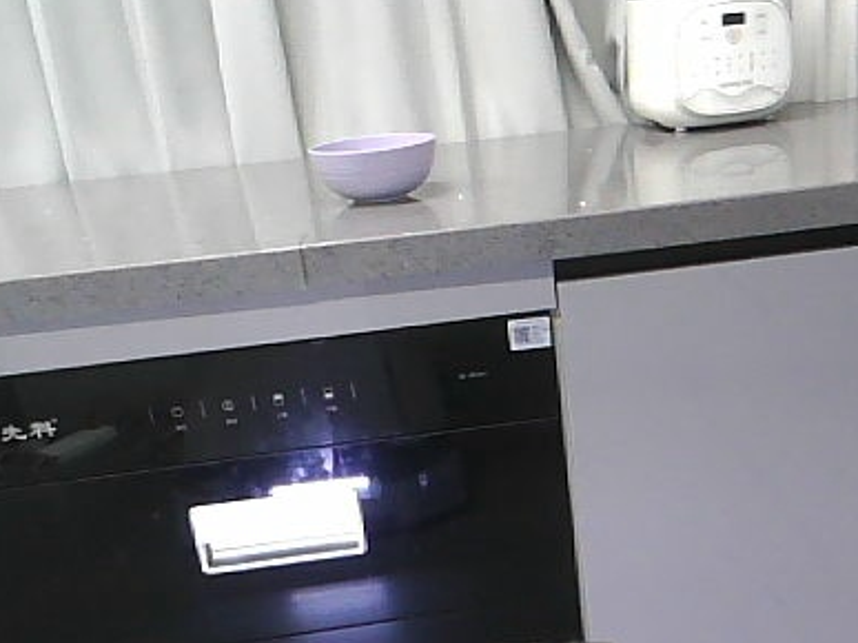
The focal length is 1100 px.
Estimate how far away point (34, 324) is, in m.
0.993
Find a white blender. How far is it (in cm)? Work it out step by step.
Location: (706, 63)
Edges: (626, 41), (790, 41)
Apparent span = 790 - 626 = 164 px
Actual span: about 21.5 cm
Depth = focal length * actual span / apparent span = 1100 * 21.5 / 164 = 144.2 cm
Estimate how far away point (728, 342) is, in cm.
107.1
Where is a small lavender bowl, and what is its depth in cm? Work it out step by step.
Location: (375, 165)
Edges: (320, 167), (431, 167)
Apparent span = 431 - 320 = 111 px
Actual span: about 11.2 cm
Depth = focal length * actual span / apparent span = 1100 * 11.2 / 111 = 111.0 cm
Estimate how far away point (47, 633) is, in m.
1.126
